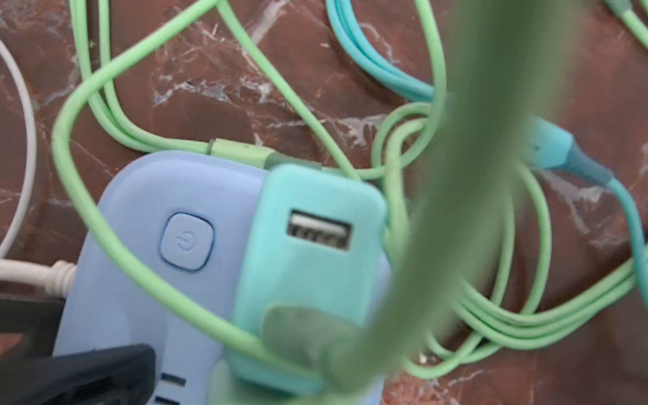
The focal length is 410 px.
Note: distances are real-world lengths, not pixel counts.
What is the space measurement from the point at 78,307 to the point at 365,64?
12.8cm

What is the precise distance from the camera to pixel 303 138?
163 mm

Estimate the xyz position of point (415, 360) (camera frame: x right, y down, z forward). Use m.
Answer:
(0.033, 0.056, 0.164)

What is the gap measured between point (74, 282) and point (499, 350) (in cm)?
15.5

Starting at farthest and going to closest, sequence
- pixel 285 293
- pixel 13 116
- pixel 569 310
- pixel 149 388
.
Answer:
1. pixel 569 310
2. pixel 13 116
3. pixel 149 388
4. pixel 285 293

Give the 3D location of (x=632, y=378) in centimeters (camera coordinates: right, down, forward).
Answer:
(11.6, 6.4, 18.3)

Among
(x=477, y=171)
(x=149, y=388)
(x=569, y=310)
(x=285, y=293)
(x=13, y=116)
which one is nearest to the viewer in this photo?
(x=477, y=171)

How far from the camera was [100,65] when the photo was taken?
0.15 metres

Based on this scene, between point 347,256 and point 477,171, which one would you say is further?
point 347,256

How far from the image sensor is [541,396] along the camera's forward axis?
174 millimetres

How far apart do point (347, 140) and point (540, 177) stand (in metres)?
0.08

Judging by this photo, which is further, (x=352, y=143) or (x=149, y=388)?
(x=352, y=143)

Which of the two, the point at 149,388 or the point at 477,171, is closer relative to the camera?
the point at 477,171

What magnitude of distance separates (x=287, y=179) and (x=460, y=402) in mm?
125

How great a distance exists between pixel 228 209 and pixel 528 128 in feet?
0.31

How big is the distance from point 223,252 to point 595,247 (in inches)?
5.88

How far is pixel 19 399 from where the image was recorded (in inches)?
2.61

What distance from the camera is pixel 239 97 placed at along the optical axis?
15.9cm

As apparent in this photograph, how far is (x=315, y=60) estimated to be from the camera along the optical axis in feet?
0.55

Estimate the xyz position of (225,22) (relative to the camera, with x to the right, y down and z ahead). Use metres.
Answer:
(-0.039, -0.066, 0.160)

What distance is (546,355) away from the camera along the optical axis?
6.94 inches

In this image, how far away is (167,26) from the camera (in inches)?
6.07

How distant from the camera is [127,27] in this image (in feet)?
0.50
